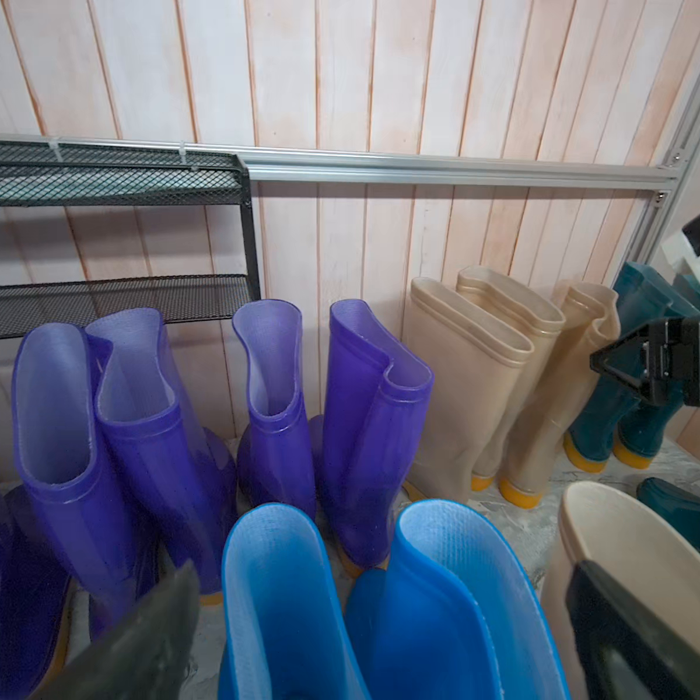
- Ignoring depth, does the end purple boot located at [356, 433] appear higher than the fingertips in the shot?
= yes
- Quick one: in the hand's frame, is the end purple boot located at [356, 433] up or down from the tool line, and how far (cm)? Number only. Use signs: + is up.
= -13.6
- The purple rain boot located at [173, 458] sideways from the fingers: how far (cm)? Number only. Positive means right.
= -14.5
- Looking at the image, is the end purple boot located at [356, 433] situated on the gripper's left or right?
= left
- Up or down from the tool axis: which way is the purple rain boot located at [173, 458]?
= down
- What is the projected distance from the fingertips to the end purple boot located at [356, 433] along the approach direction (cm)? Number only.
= 23.4
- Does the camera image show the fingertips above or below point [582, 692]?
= above
